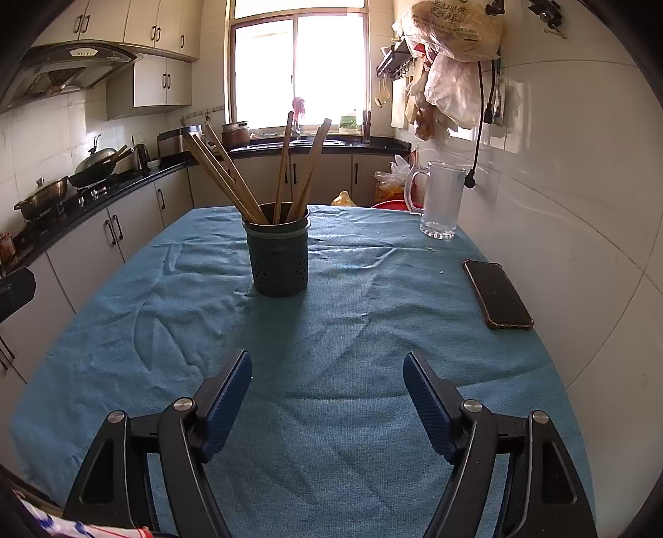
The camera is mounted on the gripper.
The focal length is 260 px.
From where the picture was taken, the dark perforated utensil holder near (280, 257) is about 0.289 m away.
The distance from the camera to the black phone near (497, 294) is 0.316 m.
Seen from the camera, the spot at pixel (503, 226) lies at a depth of 0.500 m.
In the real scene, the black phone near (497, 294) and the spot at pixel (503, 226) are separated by 0.299 m, point to point.
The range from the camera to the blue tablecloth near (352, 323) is 0.288 m.
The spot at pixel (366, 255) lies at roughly 0.415 m from the camera.
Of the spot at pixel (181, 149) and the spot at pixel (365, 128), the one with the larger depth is the spot at pixel (365, 128).
